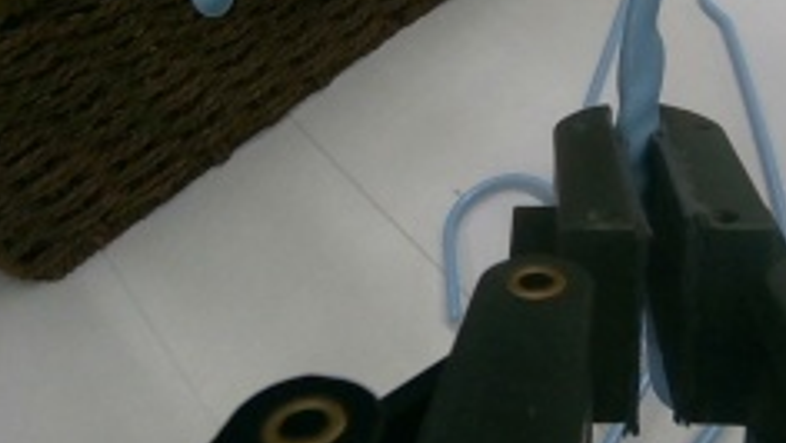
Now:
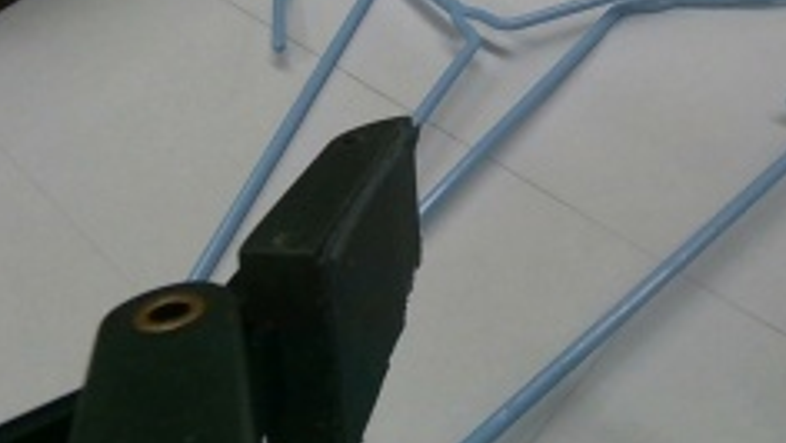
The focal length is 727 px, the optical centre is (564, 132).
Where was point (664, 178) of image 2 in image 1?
out of view
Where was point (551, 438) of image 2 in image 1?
out of view
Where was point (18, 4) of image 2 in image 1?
[189, 190]
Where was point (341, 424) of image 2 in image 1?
on the gripper
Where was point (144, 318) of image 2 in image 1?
on the gripper
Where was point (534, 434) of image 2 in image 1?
out of view
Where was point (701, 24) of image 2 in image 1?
out of view
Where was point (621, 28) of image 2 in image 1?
out of view
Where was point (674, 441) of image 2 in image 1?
out of view
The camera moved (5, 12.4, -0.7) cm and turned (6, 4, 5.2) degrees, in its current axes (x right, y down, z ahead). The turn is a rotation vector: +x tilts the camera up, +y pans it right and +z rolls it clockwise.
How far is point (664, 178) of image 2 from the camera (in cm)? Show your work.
In image 1: out of view, so can't triangulate
Estimated depth ≈ 20.8 cm
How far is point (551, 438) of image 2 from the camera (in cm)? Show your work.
In image 1: out of view, so can't triangulate
Estimated depth ≈ 16.4 cm
